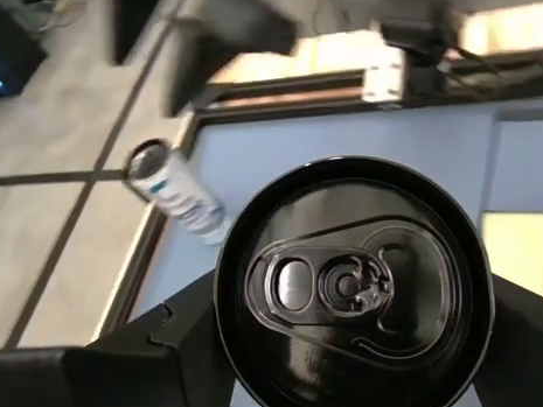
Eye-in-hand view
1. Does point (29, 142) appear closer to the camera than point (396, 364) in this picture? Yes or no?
No.
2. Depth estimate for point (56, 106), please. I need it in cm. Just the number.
272.2
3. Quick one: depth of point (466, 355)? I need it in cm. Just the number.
7.2
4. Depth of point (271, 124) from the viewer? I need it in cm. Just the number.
60.8
